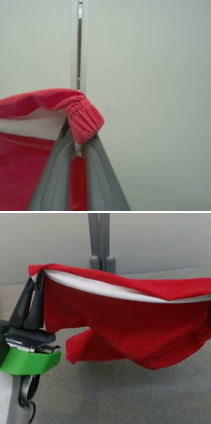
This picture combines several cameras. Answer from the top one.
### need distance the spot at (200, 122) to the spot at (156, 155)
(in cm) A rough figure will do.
24 cm.

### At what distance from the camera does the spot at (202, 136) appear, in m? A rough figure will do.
0.75 m.

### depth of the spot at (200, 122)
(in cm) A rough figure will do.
74 cm.

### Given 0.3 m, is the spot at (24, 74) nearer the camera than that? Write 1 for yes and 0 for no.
0

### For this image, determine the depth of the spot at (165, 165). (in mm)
761 mm.

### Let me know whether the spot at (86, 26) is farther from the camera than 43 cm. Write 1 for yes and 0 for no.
1

